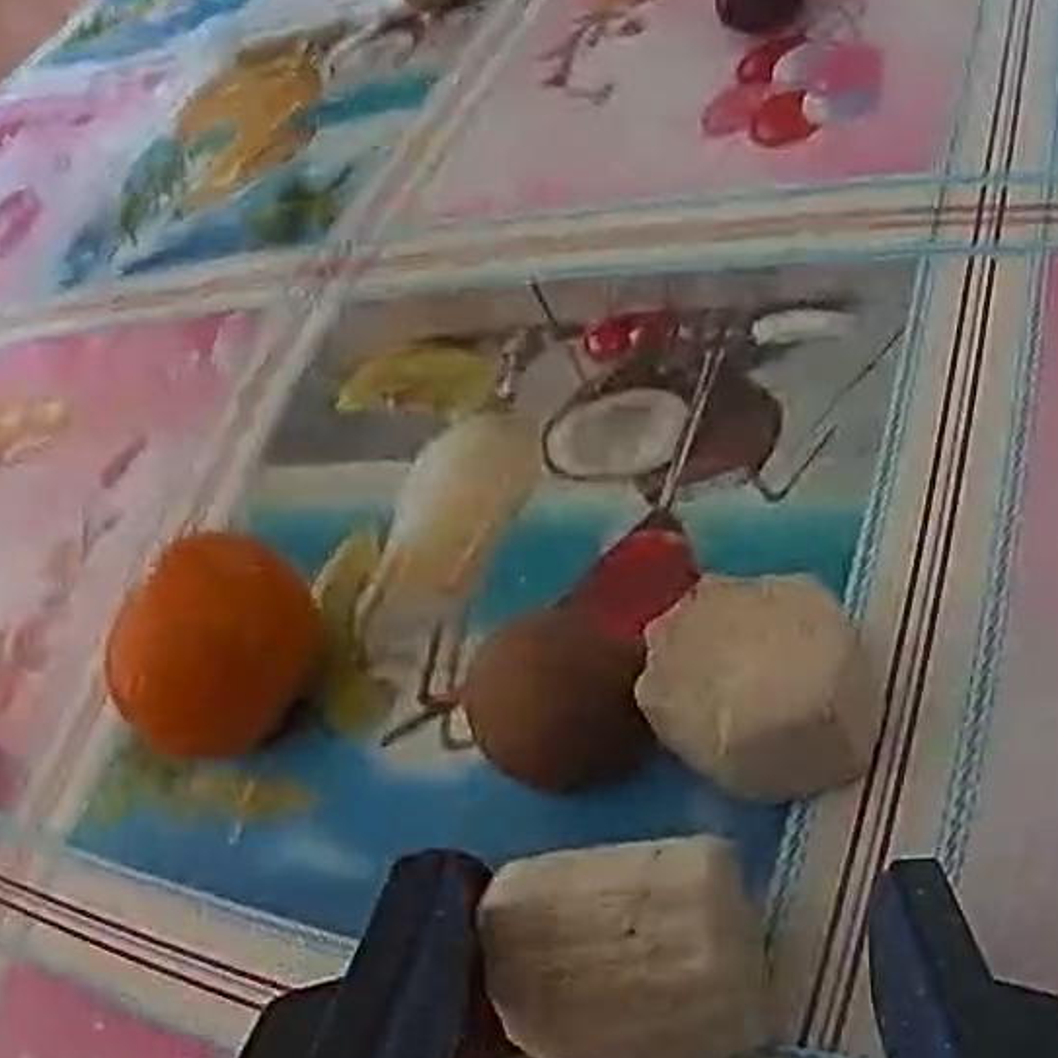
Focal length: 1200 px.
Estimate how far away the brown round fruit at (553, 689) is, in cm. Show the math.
Physical size ≈ 2.2 cm
Edge pixels: (545, 608), (565, 792)
Apparent size = sqrt((565 - 545)^2 + (792 - 608)^2) = 185 px
Depth = focal length * physical size / apparent size = 1200 * 2.2 / 185 = 14.3 cm
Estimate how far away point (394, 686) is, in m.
0.173
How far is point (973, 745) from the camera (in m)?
0.137
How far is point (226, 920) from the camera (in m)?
0.158
